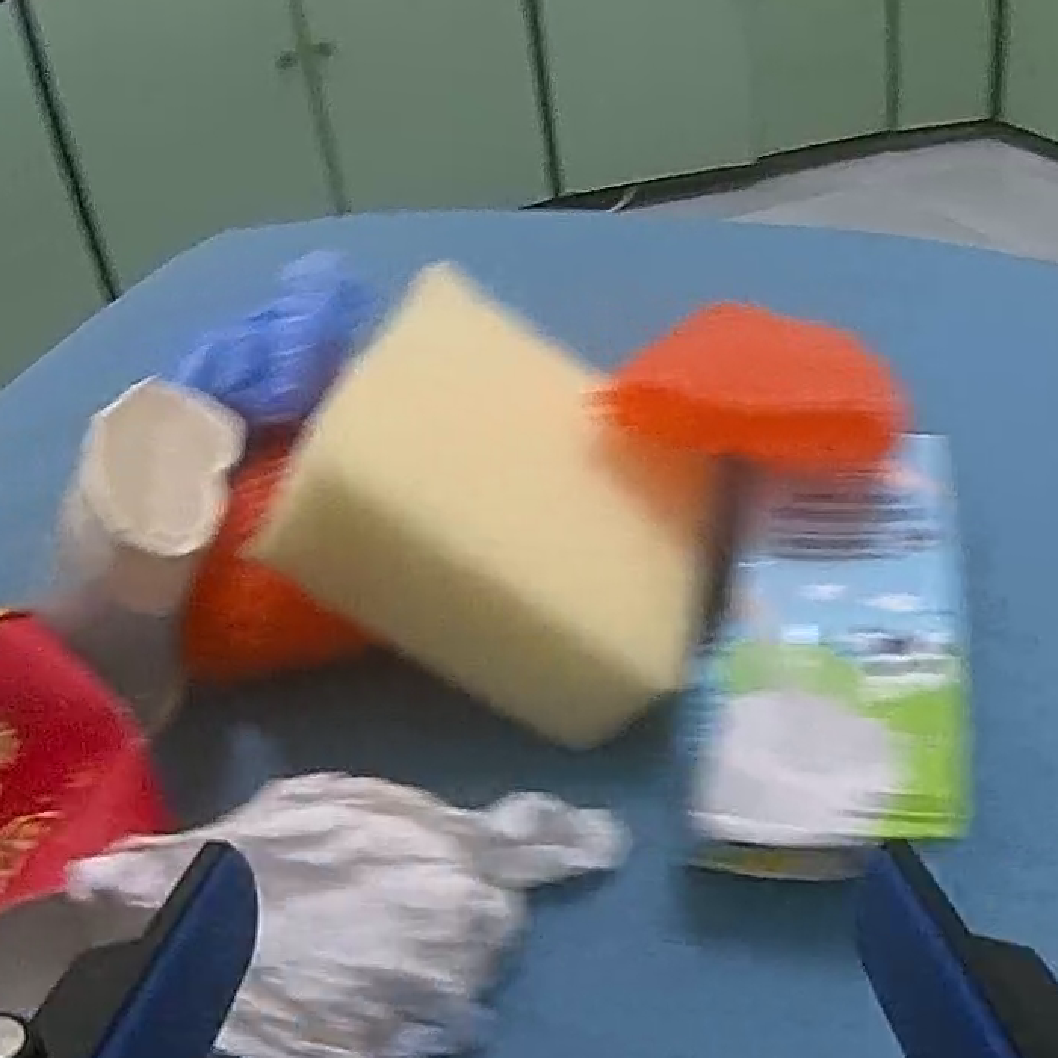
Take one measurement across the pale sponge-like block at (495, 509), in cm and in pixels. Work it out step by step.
Physical size ≈ 9.2 cm
Edge pixels: (328, 393), (691, 645)
Size in pixels = √((691 − 328)² + (645 − 393)²) = 442 px
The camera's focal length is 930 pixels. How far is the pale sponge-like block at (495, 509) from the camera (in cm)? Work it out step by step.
Distance = focal length × physical size / size in pixels = 930 × 9.2 / 442 = 19.4 cm
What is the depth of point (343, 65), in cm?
133.2
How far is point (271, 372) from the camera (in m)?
0.243
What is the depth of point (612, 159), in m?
1.665
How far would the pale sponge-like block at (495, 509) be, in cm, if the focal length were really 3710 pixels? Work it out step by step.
Distance = focal length × physical size / size in pixels = 3710 × 9.2 / 442 = 77.2 cm
